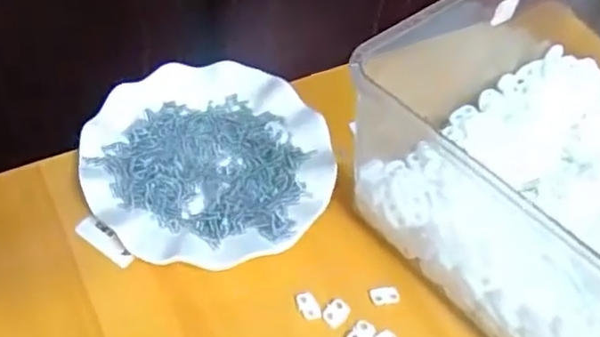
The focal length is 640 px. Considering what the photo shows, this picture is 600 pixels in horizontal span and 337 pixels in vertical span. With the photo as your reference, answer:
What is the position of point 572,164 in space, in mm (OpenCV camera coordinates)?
(192, -3, 490)

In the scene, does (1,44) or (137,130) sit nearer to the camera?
(137,130)

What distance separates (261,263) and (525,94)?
0.837 ft

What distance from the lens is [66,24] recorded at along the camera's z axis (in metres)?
0.710

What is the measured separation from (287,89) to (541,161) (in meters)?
0.192

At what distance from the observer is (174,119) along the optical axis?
0.493 metres

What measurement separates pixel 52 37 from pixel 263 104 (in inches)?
13.52

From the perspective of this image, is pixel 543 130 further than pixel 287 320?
Yes

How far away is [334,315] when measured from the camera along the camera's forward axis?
42.3cm

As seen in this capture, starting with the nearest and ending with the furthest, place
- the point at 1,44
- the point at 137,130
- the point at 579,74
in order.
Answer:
the point at 137,130 → the point at 579,74 → the point at 1,44

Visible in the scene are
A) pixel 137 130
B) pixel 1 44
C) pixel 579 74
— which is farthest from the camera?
pixel 1 44

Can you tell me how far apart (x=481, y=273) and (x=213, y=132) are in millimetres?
215

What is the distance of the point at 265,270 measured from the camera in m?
0.437

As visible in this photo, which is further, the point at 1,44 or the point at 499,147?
the point at 1,44

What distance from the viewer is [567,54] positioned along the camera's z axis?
57.0cm

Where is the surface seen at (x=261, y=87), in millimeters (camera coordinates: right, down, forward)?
(-32, -65, 513)

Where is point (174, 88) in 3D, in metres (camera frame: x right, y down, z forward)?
(-0.101, -0.065, 0.502)

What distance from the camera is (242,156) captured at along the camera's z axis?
482 millimetres

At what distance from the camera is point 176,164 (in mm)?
467

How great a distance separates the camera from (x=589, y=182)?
482 mm

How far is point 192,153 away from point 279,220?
91mm

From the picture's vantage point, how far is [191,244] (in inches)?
16.58

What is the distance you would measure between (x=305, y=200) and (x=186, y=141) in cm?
10.4
